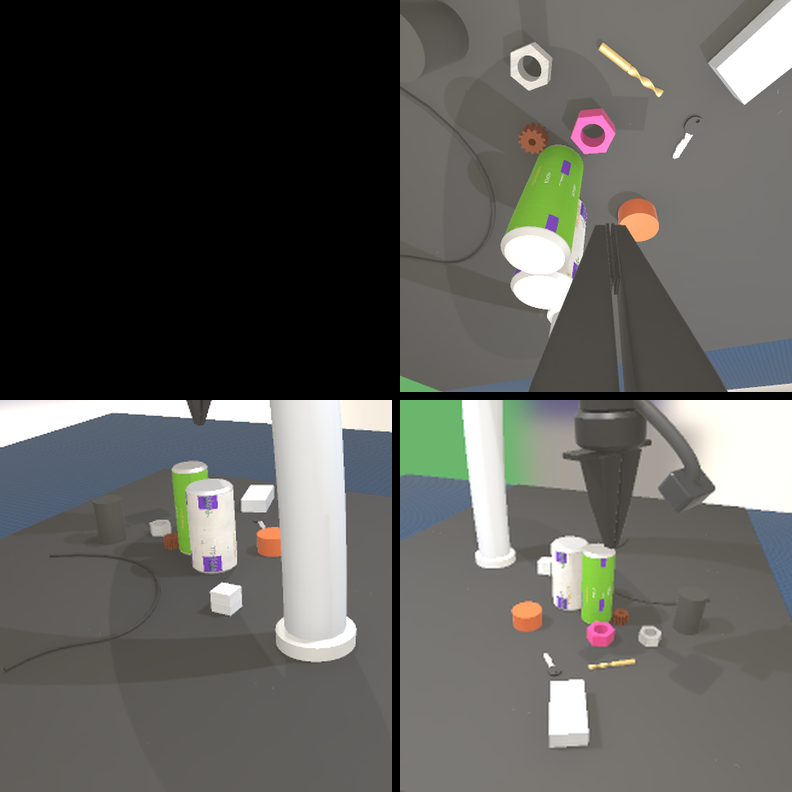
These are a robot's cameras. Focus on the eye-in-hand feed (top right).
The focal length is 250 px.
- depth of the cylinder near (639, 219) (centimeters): 31
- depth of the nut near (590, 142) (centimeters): 27
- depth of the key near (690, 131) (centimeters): 26
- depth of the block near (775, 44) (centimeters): 19
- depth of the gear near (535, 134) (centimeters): 25
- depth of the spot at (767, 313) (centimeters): 48
